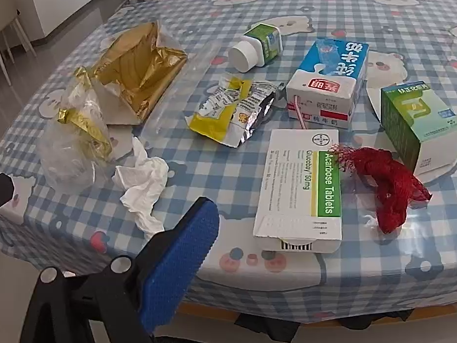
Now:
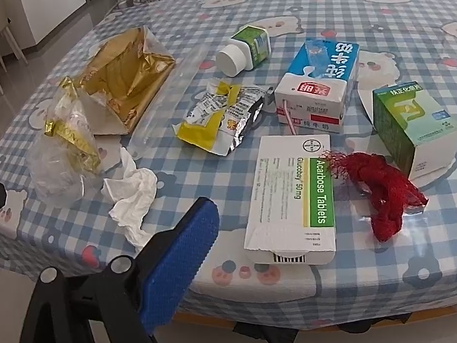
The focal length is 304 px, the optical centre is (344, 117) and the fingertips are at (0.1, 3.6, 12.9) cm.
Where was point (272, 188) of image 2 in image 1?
[282, 179]
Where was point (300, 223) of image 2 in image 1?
[308, 213]
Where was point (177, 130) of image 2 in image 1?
[189, 122]
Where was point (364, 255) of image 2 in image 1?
[369, 246]
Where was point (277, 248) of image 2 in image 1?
[286, 235]
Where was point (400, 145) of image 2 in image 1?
[406, 141]
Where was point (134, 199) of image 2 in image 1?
[146, 186]
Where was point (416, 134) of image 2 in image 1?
[422, 131]
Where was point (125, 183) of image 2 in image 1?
[137, 171]
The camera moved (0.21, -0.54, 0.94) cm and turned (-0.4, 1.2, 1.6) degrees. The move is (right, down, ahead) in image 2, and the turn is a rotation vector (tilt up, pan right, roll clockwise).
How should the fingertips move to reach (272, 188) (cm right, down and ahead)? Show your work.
Match in image 1: (282, 179)
Lens distortion: small
Without the rotation = (282, 179) rotated by (0.4, -1.2, -1.6) degrees = (277, 179)
Disparity in y = 179 - 188 = -9 px, too small to triangulate
Estimated depth: about 21.8 cm
Right of the camera: about -5.3 cm
Down from the camera: about 5.3 cm
Offset = (right, down, depth) - fingertips = (-5.3, 5.3, 21.8) - (0.1, 3.6, 12.9) = (-5.4, 1.7, 8.9) cm
Between the fingers? no
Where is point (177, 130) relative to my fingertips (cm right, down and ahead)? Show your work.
Match in image 1: (189, 122)
Lens distortion: too large to triangulate
Estimated depth: about 27.3 cm
Right of the camera: about -16.8 cm
Down from the camera: about 1.3 cm
Offset = (right, down, depth) - fingertips = (-16.8, 1.3, 27.3) - (0.1, 3.6, 12.9) = (-16.9, -2.3, 14.4) cm
Between the fingers? no
